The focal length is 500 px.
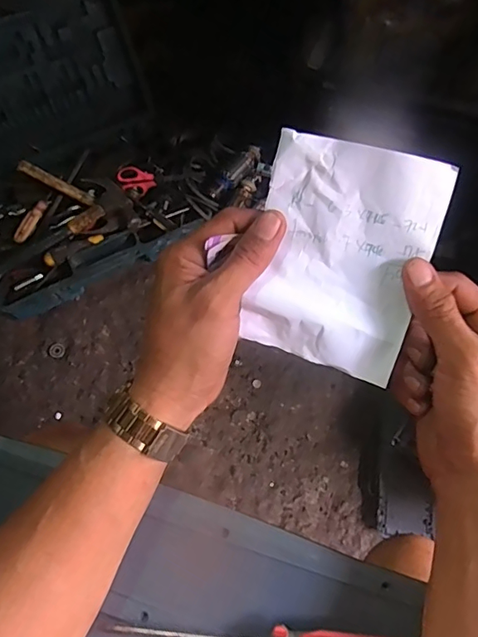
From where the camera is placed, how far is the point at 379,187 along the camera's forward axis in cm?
28.0

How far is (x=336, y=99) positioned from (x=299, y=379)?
456mm

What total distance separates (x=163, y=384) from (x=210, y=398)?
3.9 cm

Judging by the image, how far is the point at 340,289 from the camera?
30.1cm

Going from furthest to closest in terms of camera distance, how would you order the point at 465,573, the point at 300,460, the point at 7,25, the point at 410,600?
the point at 7,25, the point at 300,460, the point at 410,600, the point at 465,573

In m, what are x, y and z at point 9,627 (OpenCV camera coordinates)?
(-0.122, 0.165, 0.267)

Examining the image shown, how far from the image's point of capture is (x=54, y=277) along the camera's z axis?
908mm

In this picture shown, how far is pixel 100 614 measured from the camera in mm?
316

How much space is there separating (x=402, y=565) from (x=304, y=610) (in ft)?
0.253

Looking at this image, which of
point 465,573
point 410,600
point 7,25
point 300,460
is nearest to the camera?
point 465,573

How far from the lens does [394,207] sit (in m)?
0.282

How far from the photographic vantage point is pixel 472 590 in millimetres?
258

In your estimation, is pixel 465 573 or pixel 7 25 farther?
pixel 7 25

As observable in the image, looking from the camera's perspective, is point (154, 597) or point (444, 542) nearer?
point (444, 542)

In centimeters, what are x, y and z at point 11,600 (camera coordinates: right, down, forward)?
(-12.3, 15.2, 27.0)

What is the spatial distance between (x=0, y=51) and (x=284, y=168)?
0.844 m

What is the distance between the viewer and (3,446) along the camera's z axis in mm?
353

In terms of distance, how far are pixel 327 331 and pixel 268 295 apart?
4.1 centimetres

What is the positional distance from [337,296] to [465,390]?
0.288 feet

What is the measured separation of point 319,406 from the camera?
32.53 inches

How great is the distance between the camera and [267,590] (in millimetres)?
313

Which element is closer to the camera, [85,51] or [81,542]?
[81,542]

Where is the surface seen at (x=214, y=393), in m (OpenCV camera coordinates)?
(-0.016, 0.048, 0.318)
